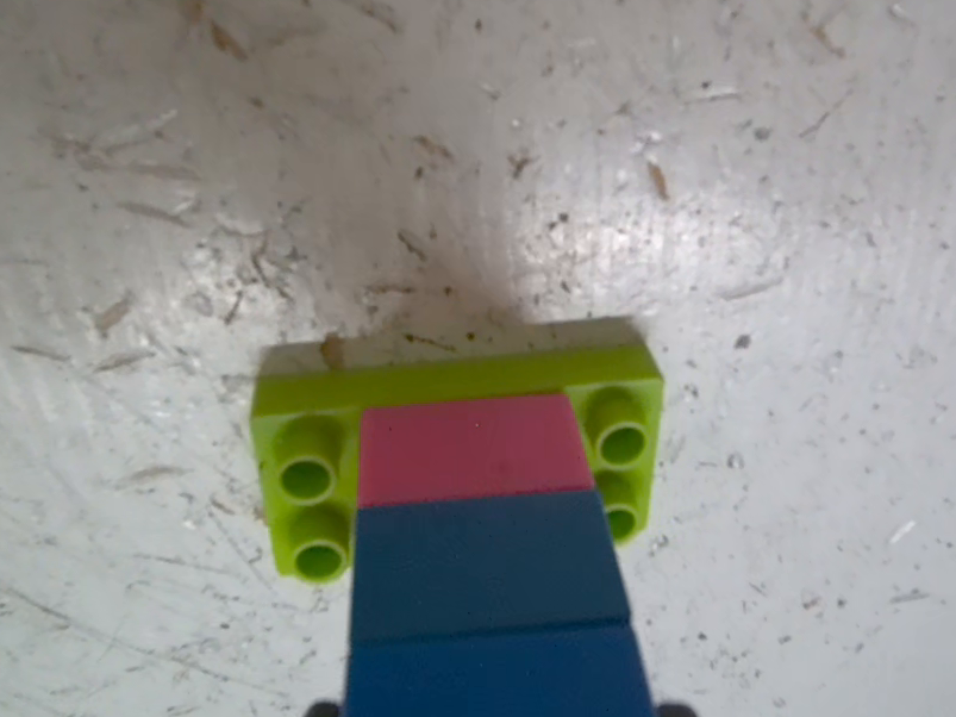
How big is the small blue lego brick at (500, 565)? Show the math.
True size: about 3.0 cm
Edge pixels: (353, 578), (614, 556)
Size in the image = sqrt((614 - 353)^2 + (578 - 556)^2) = 262 px
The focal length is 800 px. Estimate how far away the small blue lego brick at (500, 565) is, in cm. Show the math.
Depth = focal length * true size / size in the image = 800 * 3.0 / 262 = 9.2 cm
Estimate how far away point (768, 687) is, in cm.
18.5
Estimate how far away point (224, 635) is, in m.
0.15
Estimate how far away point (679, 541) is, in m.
0.16
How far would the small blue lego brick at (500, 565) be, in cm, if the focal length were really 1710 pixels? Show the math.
Depth = focal length * true size / size in the image = 1710 * 3.0 / 262 = 19.6 cm
